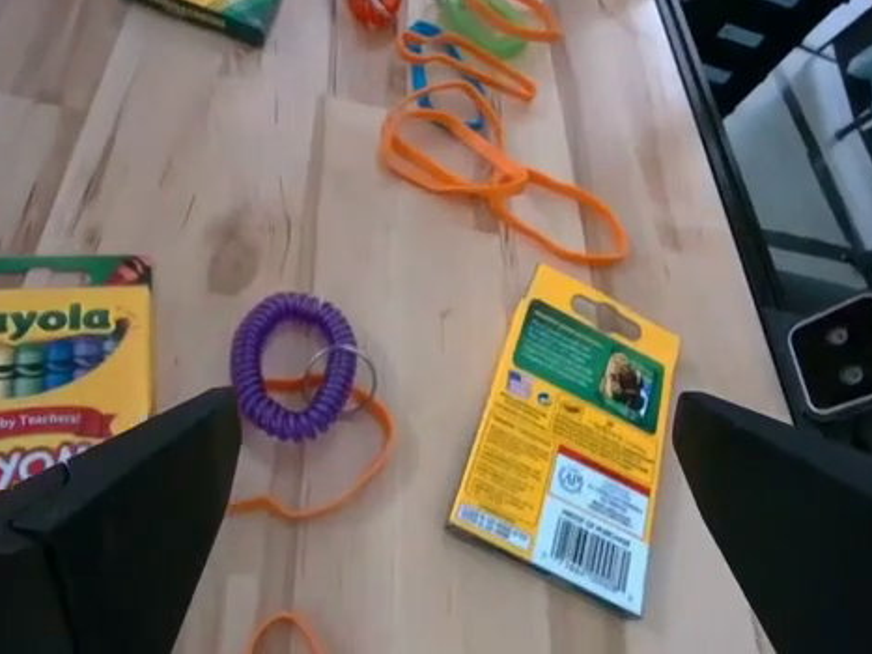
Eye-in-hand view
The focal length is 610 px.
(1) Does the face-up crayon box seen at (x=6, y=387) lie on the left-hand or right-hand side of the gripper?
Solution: left
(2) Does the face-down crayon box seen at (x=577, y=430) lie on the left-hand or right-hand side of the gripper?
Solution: right
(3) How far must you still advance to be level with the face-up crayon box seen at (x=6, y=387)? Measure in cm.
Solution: 6.2
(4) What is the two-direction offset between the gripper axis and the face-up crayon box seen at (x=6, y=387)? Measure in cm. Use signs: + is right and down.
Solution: -12.7, +2.3
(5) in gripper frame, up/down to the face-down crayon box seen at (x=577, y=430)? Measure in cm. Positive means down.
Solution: +6.0
